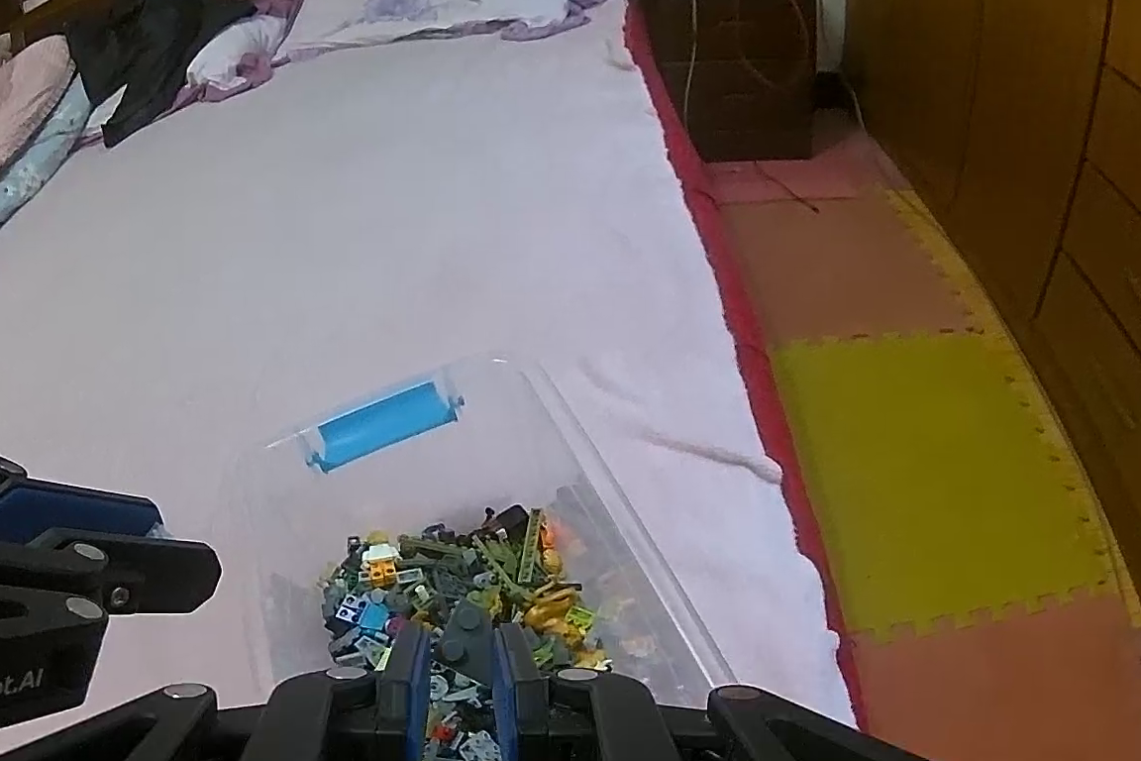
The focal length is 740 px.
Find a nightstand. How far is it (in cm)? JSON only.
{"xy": [740, 42], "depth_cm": 139.9}
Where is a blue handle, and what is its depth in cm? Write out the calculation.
Position in the image: (383, 425)
Opposite edges: (323, 448), (445, 398)
Apparent span = sqrt((445 - 323)^2 + (448 - 398)^2) = 132 px
Actual span: about 8.1 cm
Depth = focal length * actual span / apparent span = 740 * 8.1 / 132 = 45.4 cm
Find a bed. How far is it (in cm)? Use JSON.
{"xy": [354, 221], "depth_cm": 86.4}
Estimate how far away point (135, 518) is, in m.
0.18
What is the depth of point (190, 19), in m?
1.47
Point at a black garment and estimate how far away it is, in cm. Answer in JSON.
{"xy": [148, 42], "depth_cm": 144.7}
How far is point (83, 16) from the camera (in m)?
1.63
